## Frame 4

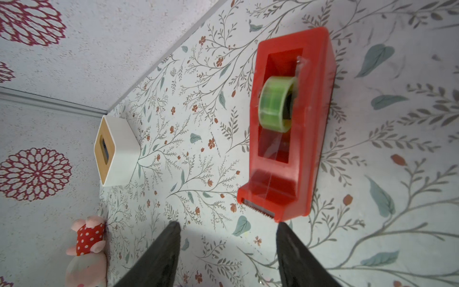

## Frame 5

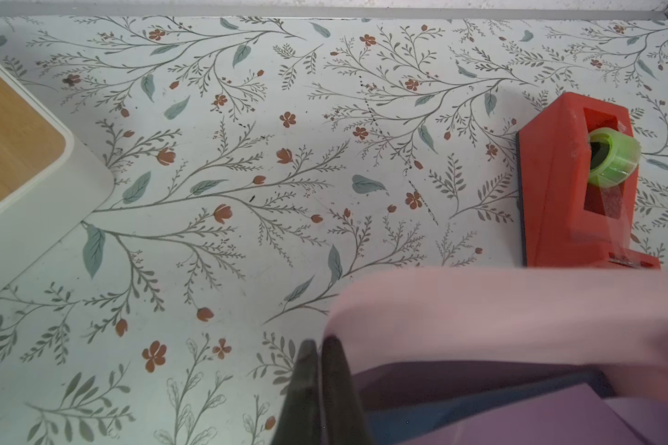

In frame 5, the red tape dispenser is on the right.
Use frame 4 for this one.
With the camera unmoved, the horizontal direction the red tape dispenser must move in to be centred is left.
